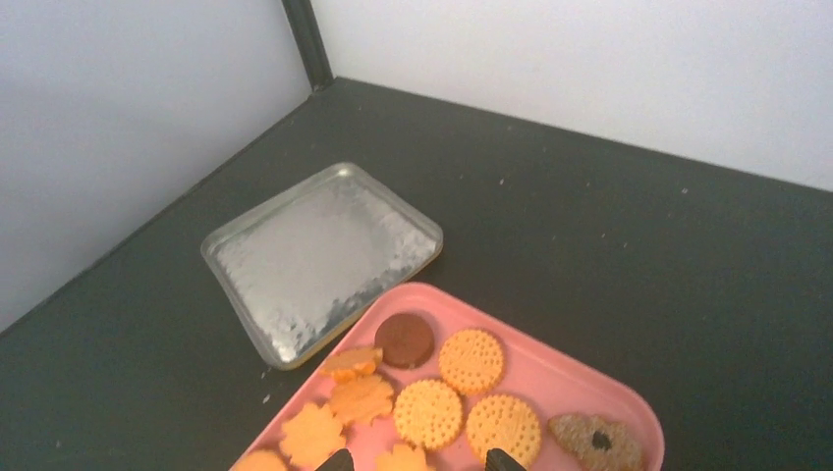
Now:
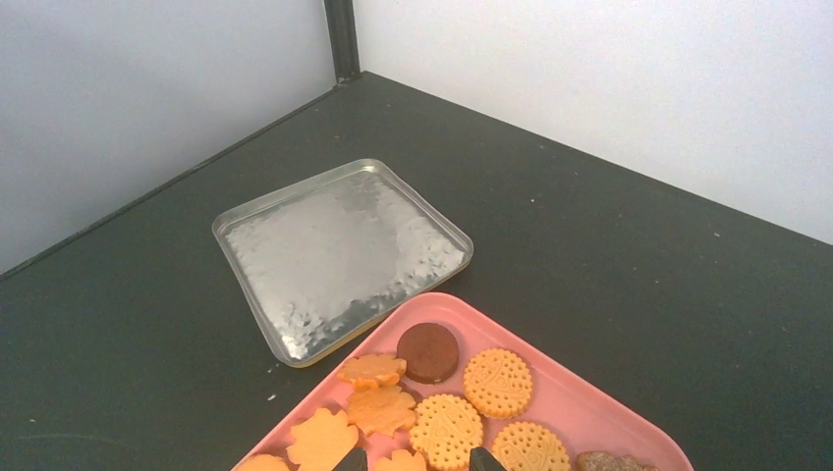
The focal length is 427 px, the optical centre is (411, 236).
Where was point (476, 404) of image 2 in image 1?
[452, 384]
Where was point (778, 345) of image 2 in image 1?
[744, 292]
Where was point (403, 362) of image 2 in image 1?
[379, 351]
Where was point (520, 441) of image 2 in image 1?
[492, 413]
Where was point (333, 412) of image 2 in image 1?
[319, 406]
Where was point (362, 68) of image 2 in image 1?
[335, 74]
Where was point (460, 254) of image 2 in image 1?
[432, 244]
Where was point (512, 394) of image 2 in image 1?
[484, 371]
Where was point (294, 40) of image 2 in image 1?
[262, 58]
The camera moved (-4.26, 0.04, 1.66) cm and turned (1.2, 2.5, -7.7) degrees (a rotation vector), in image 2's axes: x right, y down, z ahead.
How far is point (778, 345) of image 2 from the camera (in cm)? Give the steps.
Match in image 1: (744, 292)
Lens distortion: small
Without the rotation = (744, 292) rotated by (-1.2, -2.5, 7.7) degrees = (706, 341)
Parallax in x = 706 − 778 = -72 px
Pixels from centre = 706 − 411 = 295 px
Depth = (focal length × move right − pixels from centre × move ahead) ÷ parallax = (427 × (-4.26) − 295 × 1.66) ÷ (-72) = (-1819.02 − 489.7) ÷ (-72) = -2308.72 ÷ (-72) = 32.1 cm
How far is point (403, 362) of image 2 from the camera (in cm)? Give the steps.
Match in image 1: (379, 351)
Lens distortion: small
Without the rotation = (379, 351) rotated by (-1.2, -2.5, 7.7) degrees = (344, 355)
Parallax in x = 344 − 403 = -59 px
Pixels from centre = 344 − 411 = -67 px
Depth = (focal length × move right − pixels from centre × move ahead) ÷ parallax = (427 × (-4.26) − (-67) × 1.66) ÷ (-59) = (-1819.02 − (-111.22)) ÷ (-59) = -1707.8 ÷ (-59) = 28.9 cm
